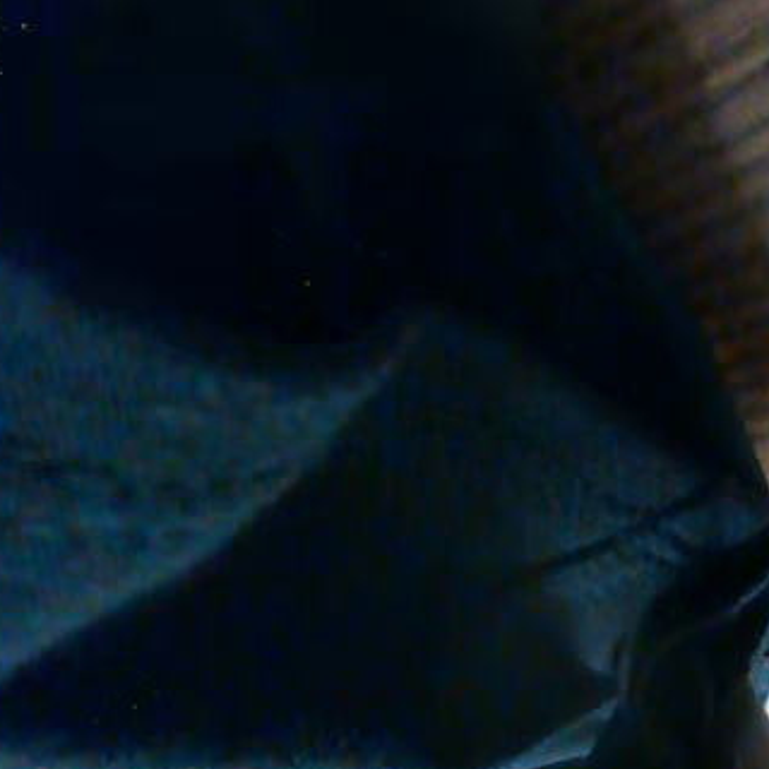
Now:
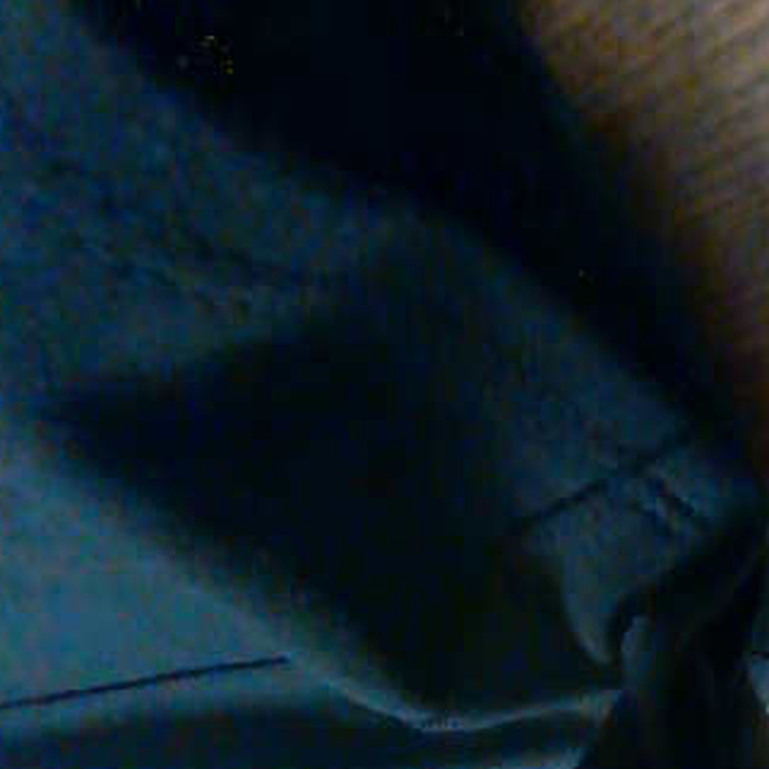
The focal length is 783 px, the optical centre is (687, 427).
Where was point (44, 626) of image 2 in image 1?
out of view
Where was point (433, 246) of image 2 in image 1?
moved
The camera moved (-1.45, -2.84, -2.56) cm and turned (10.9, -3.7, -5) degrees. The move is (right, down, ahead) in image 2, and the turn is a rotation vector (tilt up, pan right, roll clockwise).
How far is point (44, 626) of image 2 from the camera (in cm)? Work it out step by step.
Match in image 1: out of view, so can't triangulate
Depth by eye ≈ 11.9 cm
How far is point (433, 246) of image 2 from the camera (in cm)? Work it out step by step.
Match in image 1: it moved, so can't triangulate
Depth by eye ≈ 7.6 cm
